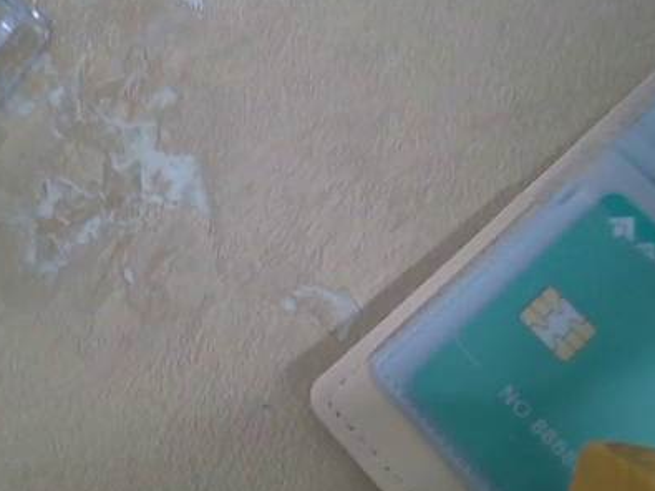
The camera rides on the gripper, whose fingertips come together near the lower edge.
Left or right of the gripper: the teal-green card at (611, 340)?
right
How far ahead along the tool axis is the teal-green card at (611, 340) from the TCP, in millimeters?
25 millimeters in the pointing direction.
